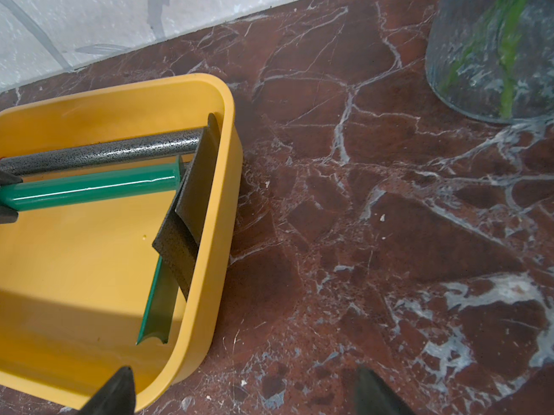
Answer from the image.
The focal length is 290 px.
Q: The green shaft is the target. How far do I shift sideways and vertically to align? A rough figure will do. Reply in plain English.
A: 71 mm left and 14 mm up should do it.
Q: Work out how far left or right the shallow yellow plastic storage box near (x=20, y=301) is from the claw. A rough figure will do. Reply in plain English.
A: 250 mm left to line up with the shallow yellow plastic storage box.
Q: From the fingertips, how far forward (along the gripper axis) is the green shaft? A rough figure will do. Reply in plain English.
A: That'd be 142 mm.
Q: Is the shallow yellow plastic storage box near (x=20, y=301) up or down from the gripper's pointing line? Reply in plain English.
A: In gripper coordinates, pointing straight at the shallow yellow plastic storage box near (x=20, y=301) requires the gripper to move down.
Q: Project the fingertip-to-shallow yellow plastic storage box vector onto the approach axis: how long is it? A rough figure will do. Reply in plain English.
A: 182 mm in the pointing direction.
